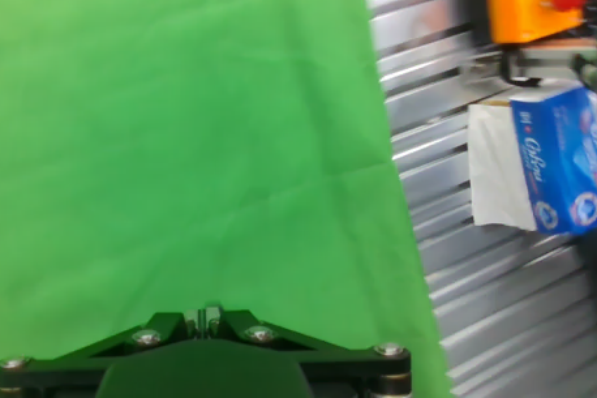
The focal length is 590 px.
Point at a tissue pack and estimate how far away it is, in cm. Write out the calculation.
Location: (558, 132)
Edge pixels: (550, 89), (579, 232)
Span in pixels = sqrt((579 - 550)^2 + (232 - 89)^2) = 146 px
Real span: about 13.7 cm
Depth = focal length * real span / span in pixels = 590 * 13.7 / 146 = 55.4 cm
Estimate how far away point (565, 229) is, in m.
0.555
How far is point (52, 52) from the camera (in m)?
0.458
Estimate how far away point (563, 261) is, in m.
0.677
